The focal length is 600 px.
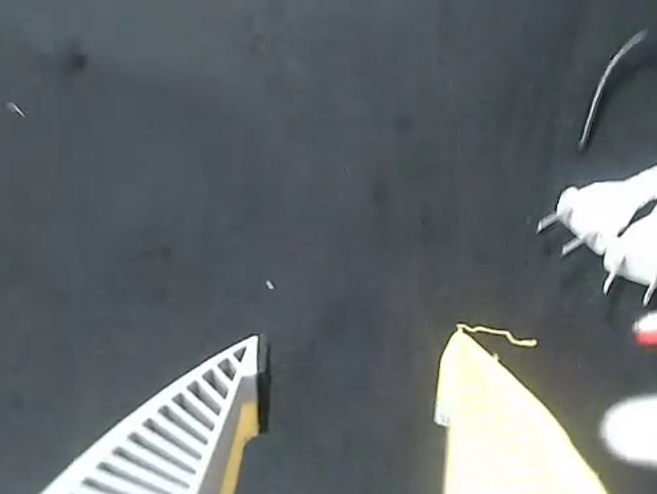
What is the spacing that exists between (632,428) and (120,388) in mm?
187

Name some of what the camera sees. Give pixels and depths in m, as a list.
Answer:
- plugs [616, 223]: 0.229 m

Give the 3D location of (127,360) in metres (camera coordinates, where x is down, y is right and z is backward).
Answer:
(0.046, -0.083, -0.243)

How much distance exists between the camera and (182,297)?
25.2 cm

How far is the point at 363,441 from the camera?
0.216 meters

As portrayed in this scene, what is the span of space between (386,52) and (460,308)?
130 mm

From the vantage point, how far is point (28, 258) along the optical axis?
272mm

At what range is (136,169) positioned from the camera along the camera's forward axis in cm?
28.4

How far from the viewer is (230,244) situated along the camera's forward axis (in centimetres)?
25.9

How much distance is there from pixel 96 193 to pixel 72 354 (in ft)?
0.257

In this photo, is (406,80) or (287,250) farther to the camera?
(406,80)

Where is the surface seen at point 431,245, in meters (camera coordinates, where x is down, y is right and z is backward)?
(0.000, 0.041, -0.244)

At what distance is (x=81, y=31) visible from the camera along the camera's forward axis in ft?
1.087

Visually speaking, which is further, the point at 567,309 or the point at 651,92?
the point at 651,92

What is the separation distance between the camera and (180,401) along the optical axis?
0.108 m

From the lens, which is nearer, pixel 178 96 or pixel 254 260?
pixel 254 260

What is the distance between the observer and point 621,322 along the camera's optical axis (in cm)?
22.0

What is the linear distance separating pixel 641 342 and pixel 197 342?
0.536 ft
